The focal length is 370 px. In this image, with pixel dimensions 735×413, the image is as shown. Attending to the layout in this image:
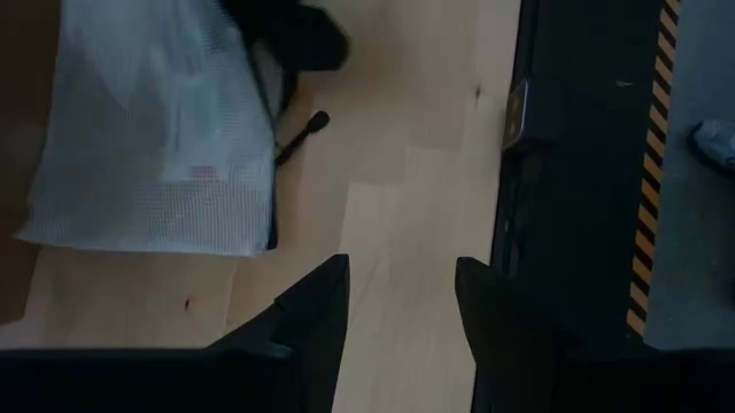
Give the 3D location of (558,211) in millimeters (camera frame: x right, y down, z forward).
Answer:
(152, 1, 298)

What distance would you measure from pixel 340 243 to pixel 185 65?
8.15 inches

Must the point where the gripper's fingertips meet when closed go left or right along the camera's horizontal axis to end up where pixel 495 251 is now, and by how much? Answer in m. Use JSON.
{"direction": "right", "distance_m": 0.092}

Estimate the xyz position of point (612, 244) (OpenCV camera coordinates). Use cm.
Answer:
(19.3, 2.8, 29.4)

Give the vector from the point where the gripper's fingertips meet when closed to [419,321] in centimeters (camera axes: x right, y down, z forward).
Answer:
(3.0, 7.2, 19.2)

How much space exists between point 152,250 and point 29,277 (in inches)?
5.22

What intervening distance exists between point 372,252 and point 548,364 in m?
0.25

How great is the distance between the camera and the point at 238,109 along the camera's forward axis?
1.037 ft

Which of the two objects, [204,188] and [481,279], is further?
[204,188]

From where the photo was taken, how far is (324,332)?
0.07 m

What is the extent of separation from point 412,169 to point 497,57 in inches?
4.80

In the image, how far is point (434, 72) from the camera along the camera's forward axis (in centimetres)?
32.4

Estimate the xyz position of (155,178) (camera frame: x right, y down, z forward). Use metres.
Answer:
(-0.188, -0.028, 0.323)

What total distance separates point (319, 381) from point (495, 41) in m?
0.33

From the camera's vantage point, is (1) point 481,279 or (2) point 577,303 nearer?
(1) point 481,279

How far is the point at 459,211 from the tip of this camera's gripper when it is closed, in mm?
210

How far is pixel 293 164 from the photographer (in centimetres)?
32.6

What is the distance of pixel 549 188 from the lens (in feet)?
0.98

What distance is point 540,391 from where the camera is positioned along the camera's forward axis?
65mm

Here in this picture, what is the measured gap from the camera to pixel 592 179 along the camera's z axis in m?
0.30

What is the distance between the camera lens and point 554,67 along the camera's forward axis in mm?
310

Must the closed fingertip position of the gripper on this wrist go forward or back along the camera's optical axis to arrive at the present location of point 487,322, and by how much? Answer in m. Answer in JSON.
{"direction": "back", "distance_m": 0.025}

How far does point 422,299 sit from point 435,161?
0.12 m

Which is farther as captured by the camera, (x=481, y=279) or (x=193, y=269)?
(x=193, y=269)

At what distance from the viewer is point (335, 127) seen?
327mm
